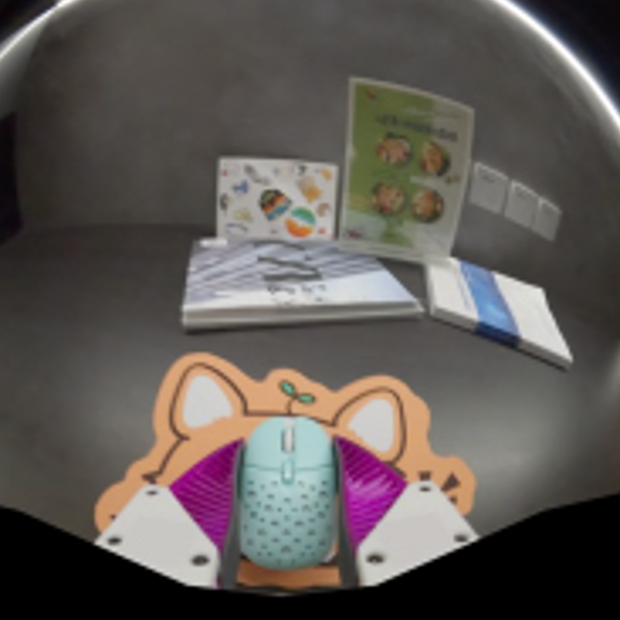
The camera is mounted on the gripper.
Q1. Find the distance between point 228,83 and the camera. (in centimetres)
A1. Approx. 40.4 cm.

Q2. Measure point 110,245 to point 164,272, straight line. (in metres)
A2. Approx. 0.191 m.

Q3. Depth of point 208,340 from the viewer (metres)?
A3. Approx. 0.296 m.

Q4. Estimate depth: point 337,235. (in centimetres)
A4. Approx. 55.0 cm.

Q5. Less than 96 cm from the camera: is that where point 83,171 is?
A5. Yes.

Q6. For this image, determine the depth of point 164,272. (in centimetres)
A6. Approx. 39.9 cm.

